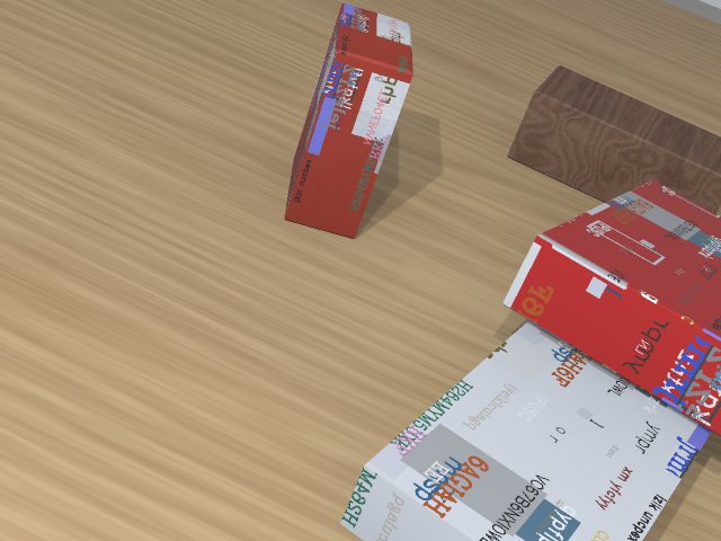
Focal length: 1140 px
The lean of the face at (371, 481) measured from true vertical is 0 degrees.
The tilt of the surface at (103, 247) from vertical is 90 degrees.
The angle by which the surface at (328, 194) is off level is 90 degrees.
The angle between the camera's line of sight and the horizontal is 31 degrees.
